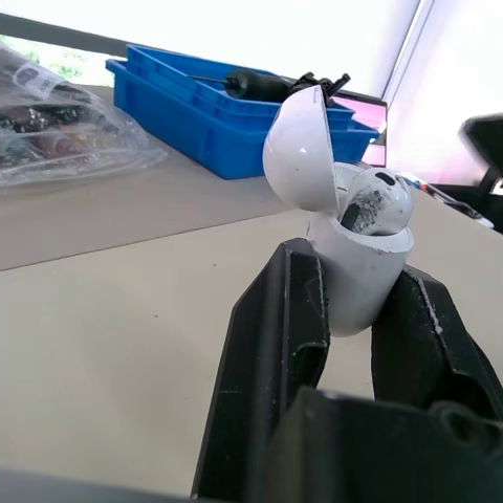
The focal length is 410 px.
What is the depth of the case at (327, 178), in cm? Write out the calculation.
Real size ≈ 4.7 cm
Opposite edges: (293, 95), (381, 306)
Apparent size = √((381 - 293)² + (306 - 95)²) = 229 px
Distance from the camera = focal length × real size / apparent size = 410 × 4.7 / 229 = 8.4 cm
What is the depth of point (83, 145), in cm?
34.5
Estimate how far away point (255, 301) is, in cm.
7.1
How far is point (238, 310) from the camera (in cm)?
7.2
